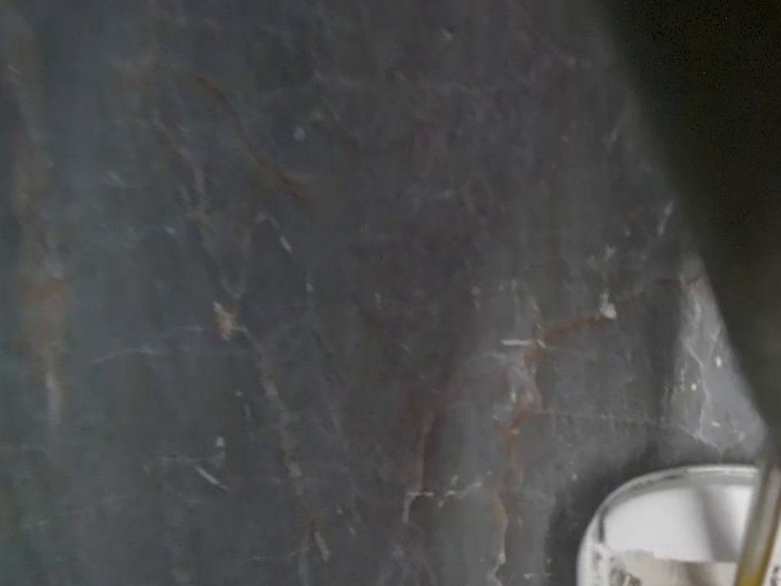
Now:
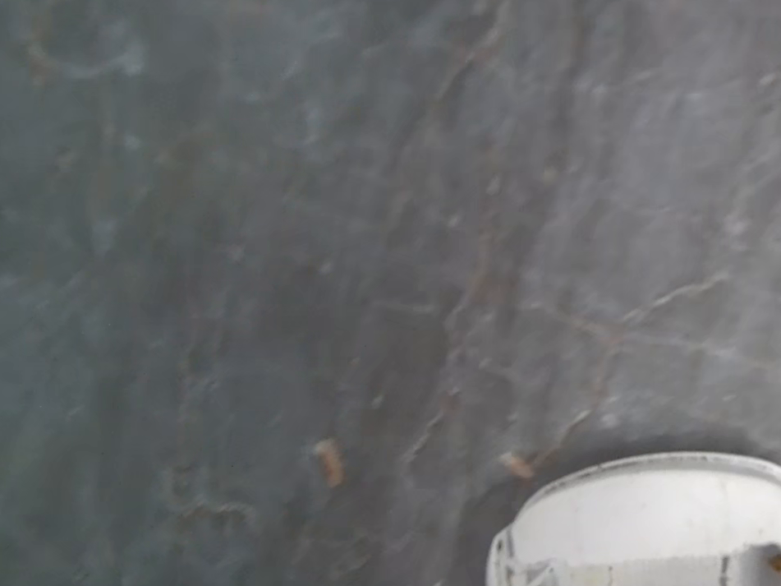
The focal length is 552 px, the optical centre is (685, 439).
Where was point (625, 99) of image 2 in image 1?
[61, 521]
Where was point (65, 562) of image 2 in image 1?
out of view
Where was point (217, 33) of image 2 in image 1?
out of view
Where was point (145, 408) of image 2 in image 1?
out of view
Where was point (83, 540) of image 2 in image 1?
out of view
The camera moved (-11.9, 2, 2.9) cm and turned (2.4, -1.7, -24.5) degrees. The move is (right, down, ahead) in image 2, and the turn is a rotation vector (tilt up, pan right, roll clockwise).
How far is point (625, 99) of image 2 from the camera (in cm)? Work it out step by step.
Match in image 1: (61, 521)
Lens distortion: small, but non-square pixels can throw off triangulation
Estimated depth: about 9.7 cm
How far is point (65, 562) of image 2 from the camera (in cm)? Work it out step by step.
Match in image 1: out of view, so can't triangulate
Estimated depth: about 12.0 cm
